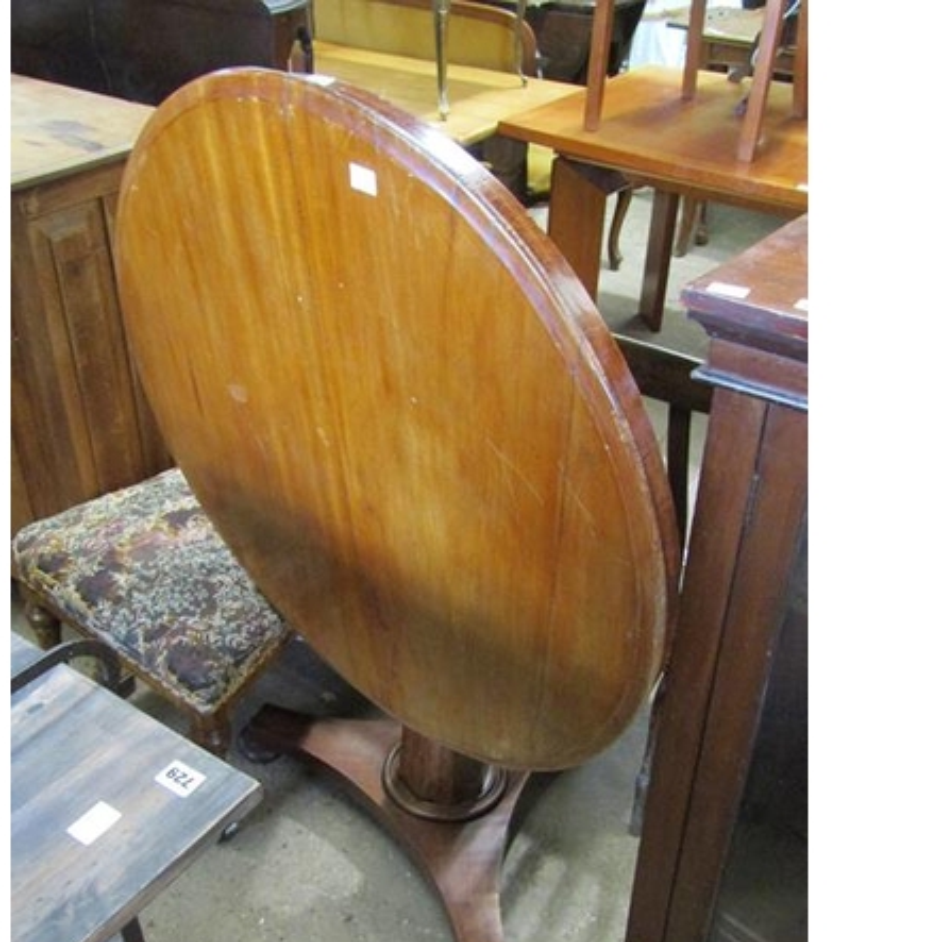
Give me the range from the camera to the chair seat cushion.
Answer: About 2.53 m.
What depth does the camera see point (494, 307) at?
Answer: It's 1.71 m away.
Let me know the depth of point (411, 823).
Answer: The camera is 2.58 m from point (411, 823).
